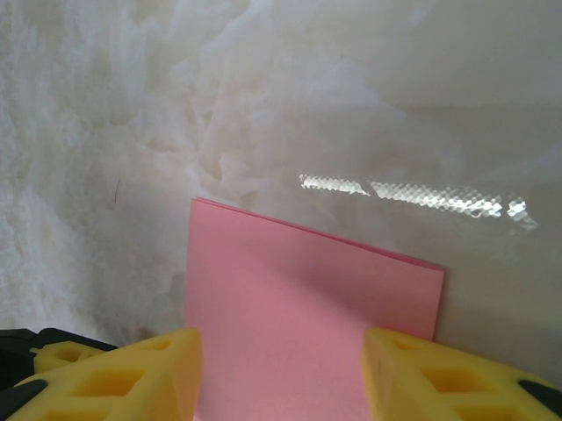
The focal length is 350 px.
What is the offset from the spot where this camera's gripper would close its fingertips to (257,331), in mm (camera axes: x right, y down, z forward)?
(-9, 6, 26)

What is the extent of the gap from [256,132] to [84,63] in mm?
132

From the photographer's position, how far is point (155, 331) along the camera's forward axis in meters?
0.16

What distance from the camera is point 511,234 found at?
7.1 cm

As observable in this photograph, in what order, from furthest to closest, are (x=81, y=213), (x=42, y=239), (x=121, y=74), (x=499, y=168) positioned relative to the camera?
(x=42, y=239)
(x=81, y=213)
(x=121, y=74)
(x=499, y=168)

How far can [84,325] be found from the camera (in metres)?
0.22

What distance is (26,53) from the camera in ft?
0.77

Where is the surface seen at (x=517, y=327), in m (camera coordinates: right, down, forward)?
(0.050, 0.024, 0.072)

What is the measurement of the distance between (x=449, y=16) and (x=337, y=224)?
0.06 m

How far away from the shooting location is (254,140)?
11.3 centimetres

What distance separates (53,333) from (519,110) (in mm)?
199

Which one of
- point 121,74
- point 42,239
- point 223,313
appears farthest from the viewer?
point 42,239

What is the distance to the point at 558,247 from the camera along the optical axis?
0.219 feet

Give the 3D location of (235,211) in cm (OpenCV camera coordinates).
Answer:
(-1.6, -0.1, 12.1)

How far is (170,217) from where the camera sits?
14.7cm

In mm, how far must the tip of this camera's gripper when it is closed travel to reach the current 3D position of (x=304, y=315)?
15

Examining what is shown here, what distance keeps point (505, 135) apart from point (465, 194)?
0.046 feet

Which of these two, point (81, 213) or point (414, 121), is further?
point (81, 213)

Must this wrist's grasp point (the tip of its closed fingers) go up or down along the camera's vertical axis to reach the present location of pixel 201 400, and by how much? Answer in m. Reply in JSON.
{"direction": "down", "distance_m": 0.044}

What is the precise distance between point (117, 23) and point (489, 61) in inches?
6.23

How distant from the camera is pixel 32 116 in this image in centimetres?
24.1

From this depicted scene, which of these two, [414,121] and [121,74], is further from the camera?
[121,74]

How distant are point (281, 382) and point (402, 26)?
4.34 inches

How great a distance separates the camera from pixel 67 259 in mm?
226

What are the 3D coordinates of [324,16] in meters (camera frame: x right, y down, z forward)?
(0.012, -0.054, 0.093)

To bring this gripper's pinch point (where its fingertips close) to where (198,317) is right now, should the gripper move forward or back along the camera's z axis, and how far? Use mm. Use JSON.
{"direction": "forward", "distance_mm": 48}

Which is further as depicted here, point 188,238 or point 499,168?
point 188,238
